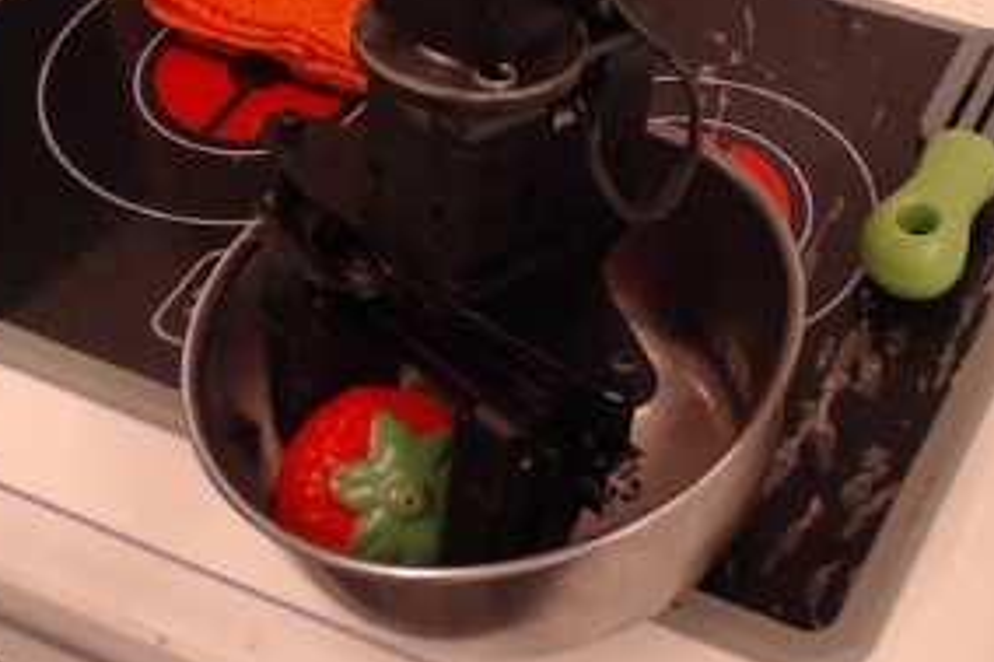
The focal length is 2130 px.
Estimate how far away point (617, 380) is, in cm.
36.2
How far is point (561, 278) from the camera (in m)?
0.383
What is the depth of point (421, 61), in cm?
35.1
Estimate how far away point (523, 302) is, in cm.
37.6
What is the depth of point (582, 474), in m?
0.373
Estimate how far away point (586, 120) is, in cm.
37.5
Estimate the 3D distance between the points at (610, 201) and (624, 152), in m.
0.010
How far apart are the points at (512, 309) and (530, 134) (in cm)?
3.2
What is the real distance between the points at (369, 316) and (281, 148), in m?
0.036
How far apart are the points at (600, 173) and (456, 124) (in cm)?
4.1
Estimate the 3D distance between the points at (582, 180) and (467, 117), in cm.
3.8
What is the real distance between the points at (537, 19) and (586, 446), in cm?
7.6
